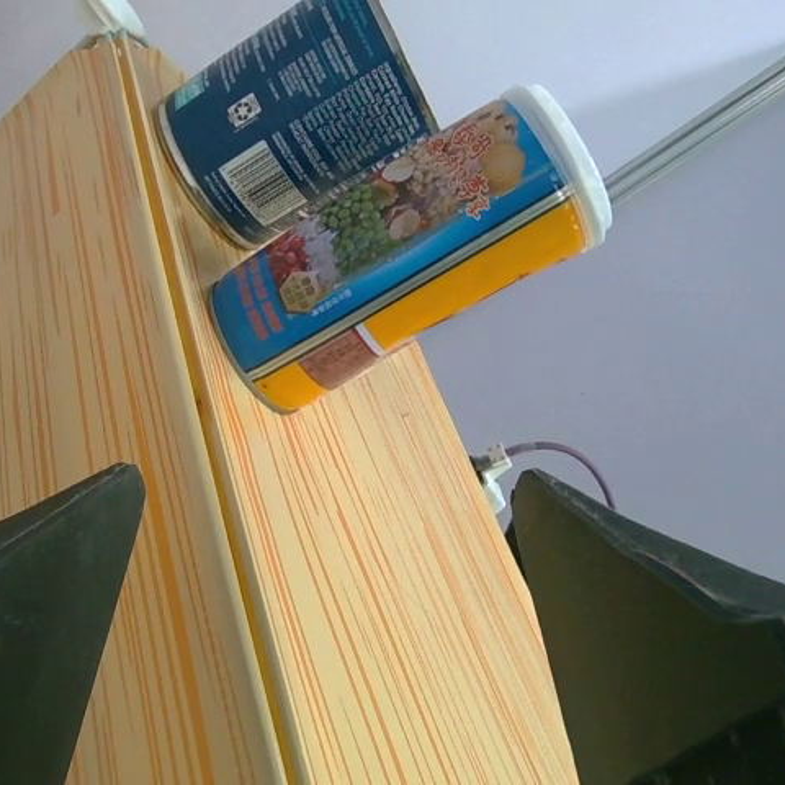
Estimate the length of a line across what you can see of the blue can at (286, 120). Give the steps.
Real span ≈ 10.7 cm
Endpoints: (187, 186), (398, 46)
Apparent span = √((398 - 187)² + (186 - 46)²) = 253 px
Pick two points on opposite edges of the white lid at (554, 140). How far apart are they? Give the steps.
Real span ≈ 5.7 cm
Endpoints: (524, 86), (606, 232)
Apparent span = √((606 - 524)² + (232 - 86)²) = 167 px
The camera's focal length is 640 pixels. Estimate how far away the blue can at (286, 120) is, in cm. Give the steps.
Distance = focal length × real span / apparent span = 640 × 10.7 / 253 = 27.1 cm
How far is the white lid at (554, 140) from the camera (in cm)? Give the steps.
Distance = focal length × real span / apparent span = 640 × 5.7 / 167 = 21.8 cm
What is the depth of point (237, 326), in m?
0.24
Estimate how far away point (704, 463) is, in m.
0.84
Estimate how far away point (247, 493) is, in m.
0.20
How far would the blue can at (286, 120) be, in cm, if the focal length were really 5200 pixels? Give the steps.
Distance = focal length × real span / apparent span = 5200 × 10.7 / 253 = 219.9 cm
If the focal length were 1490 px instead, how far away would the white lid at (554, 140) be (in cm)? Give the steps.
Distance = focal length × real span / apparent span = 1490 × 5.7 / 167 = 50.9 cm
